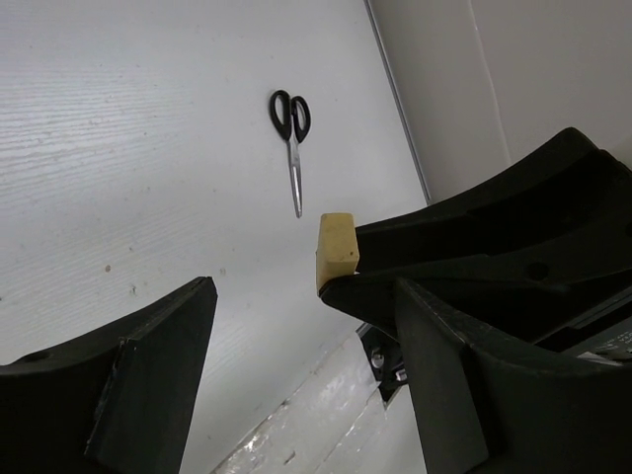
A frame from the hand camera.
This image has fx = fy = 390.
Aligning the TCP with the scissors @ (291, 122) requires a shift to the left.
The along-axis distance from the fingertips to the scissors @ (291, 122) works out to 13.4 in.
